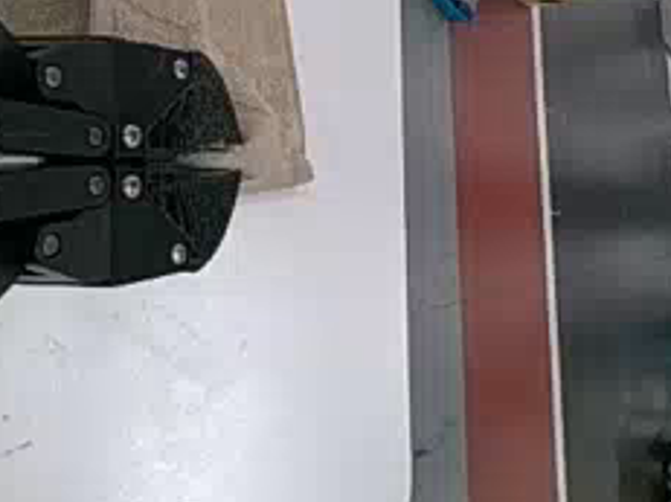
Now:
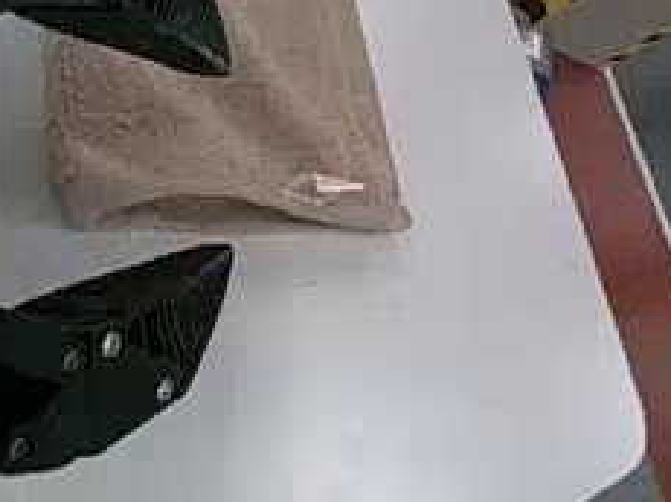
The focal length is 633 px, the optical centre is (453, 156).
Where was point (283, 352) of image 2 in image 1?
out of view
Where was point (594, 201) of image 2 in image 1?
[483, 139]
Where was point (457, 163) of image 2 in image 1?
[274, 243]
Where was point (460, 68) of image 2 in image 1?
[313, 120]
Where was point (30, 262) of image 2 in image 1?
out of view
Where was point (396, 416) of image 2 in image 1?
out of view
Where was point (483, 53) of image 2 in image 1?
[349, 97]
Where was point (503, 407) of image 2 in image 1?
out of view
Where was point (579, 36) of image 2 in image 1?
out of view
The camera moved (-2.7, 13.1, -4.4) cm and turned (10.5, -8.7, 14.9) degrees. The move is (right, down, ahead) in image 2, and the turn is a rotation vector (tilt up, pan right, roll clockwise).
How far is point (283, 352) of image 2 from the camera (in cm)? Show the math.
Match in image 1: out of view, so can't triangulate
Estimated depth ≈ 26.1 cm
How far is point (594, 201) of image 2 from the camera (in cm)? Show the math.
Match in image 1: (483, 139)
Lens distortion: small
Without the rotation = (483, 139) rotated by (-10.5, 8.7, -14.9) degrees = (591, 235)
Disparity in y = 235 − 201 = 34 px
Pixels from centre = 235 − 156 = 79 px
Depth = (focal length × move down − pixels from centre × move ahead) / disparity = (633 × 13.1 − 79 × (-4.4)) / 34 = (8292.3 − (-347.6)) / 34 = 8639.9 / 34 = 254.1 cm
